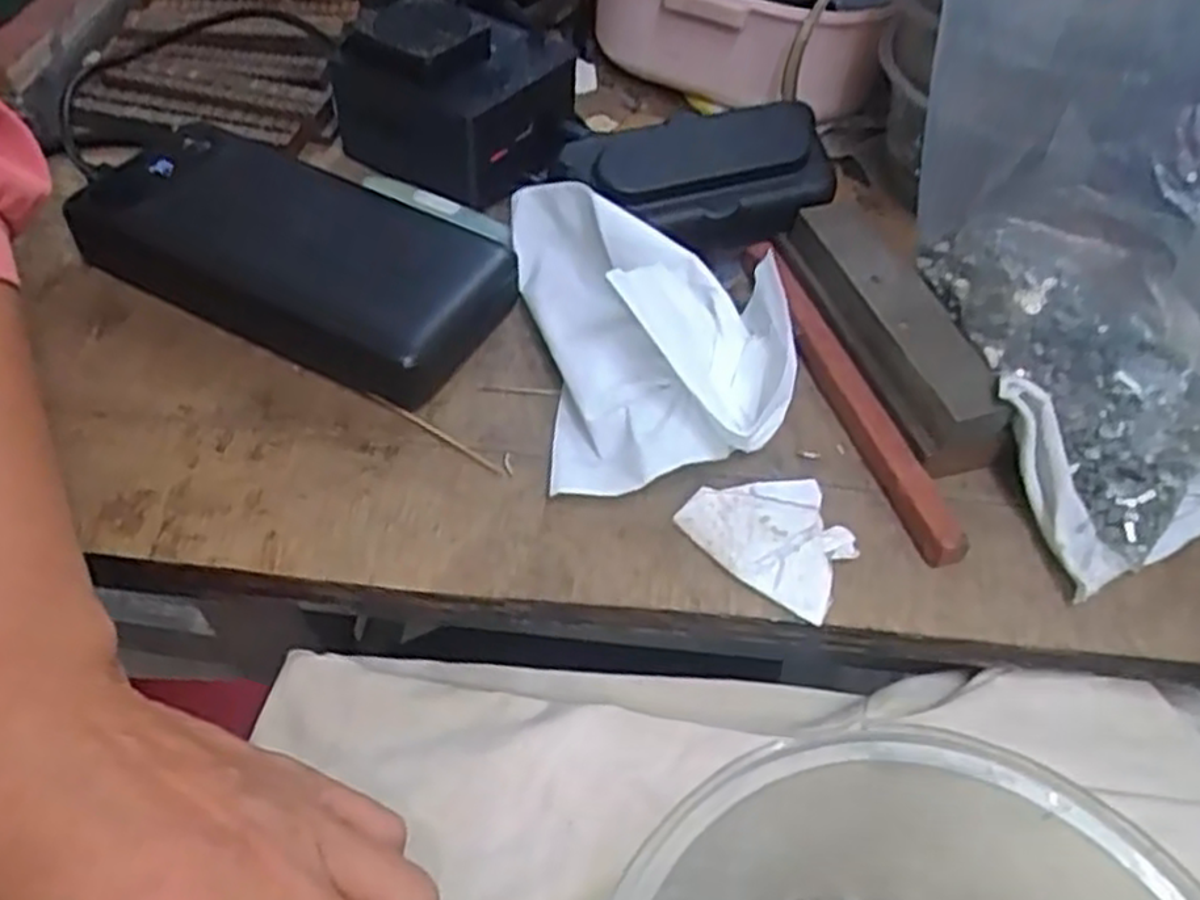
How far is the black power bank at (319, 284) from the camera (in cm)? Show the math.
Edge pixels: (98, 174), (482, 341)
Real size: about 15.4 cm
Size in pixels = sqrt((482 - 98)^2 + (341 - 174)^2) = 419 px
Focal length: about 930 px
Distance from the camera = focal length * real size / size in pixels = 930 * 15.4 / 419 = 34.2 cm
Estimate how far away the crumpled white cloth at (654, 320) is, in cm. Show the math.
Edge pixels: (583, 183), (583, 495)
Real size: about 10.9 cm
Size in pixels = 495 - 183 = 312 px
Distance from the camera = focal length * real size / size in pixels = 930 * 10.9 / 312 = 32.5 cm
